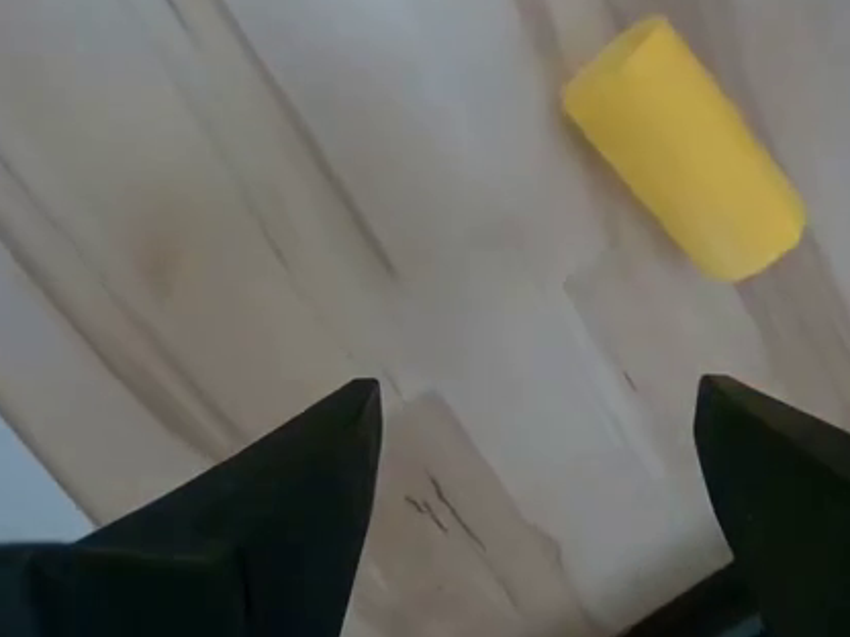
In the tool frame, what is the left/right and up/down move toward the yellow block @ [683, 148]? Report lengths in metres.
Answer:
Move the gripper 0.038 m to the right and 0.034 m up.
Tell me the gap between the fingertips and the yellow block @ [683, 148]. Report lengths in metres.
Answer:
The yellow block @ [683, 148] is 0.079 m away.
